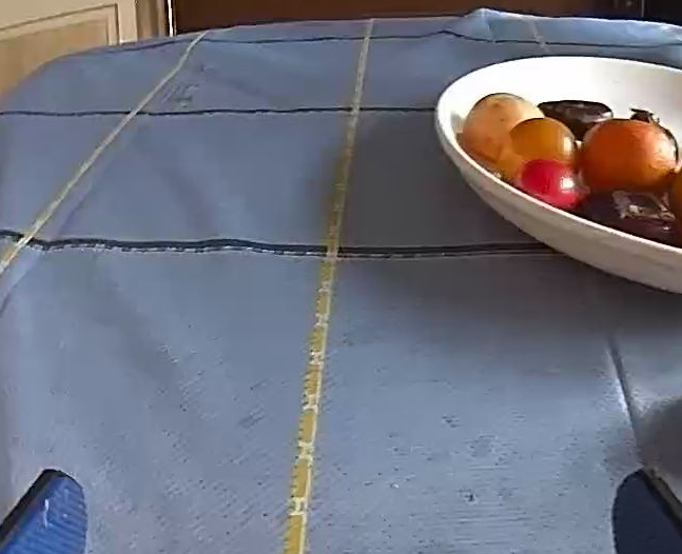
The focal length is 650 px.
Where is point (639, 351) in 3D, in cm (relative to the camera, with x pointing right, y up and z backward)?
(11.1, -2.7, -22.2)

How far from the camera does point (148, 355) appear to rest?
234mm

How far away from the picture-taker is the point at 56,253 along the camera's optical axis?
293 millimetres

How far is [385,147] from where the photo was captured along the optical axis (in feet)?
1.206

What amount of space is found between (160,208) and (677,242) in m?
0.243

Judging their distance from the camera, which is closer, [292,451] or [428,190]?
[292,451]

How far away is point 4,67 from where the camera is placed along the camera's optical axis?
43.12 inches

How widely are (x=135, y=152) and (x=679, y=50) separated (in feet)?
1.602

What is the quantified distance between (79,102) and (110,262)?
0.793ft

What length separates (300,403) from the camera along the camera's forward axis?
0.696 feet

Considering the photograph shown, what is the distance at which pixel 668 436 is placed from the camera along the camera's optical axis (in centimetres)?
18.8

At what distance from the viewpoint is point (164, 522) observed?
6.87 inches

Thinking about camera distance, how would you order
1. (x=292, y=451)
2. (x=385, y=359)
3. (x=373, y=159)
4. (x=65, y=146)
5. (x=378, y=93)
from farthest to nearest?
(x=378, y=93) > (x=65, y=146) > (x=373, y=159) > (x=385, y=359) > (x=292, y=451)

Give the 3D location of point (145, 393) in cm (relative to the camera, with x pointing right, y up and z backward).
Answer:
(-6.8, -4.0, -21.7)

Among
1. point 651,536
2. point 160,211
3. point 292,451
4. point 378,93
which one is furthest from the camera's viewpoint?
point 378,93

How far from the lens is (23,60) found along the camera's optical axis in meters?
1.093

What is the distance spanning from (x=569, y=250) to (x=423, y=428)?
0.313ft

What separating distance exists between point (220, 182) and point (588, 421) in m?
0.226

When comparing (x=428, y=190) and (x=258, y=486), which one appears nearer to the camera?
(x=258, y=486)

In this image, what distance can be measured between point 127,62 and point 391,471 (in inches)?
19.17

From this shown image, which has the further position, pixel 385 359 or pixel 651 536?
pixel 385 359

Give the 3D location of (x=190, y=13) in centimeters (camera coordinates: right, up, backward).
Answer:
(-28.2, 49.5, -112.4)

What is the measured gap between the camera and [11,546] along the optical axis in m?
0.081
